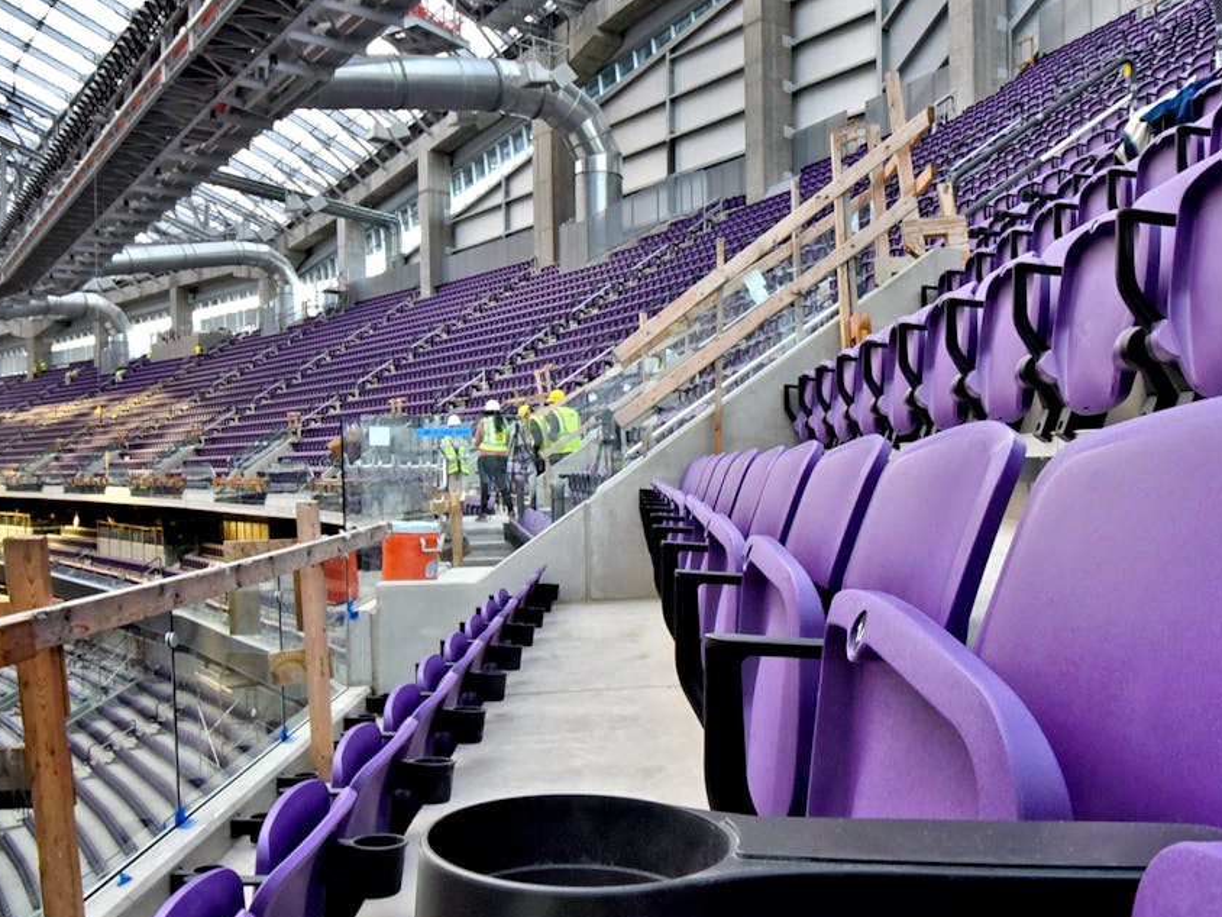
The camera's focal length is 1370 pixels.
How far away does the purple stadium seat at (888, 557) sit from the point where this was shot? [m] It's about 1.679 m away.
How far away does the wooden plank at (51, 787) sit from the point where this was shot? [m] It's about 2.536 m away.
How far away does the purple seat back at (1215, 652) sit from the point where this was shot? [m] It's about 1.002 m away.
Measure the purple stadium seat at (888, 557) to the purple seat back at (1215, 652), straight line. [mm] Close to 703 mm.
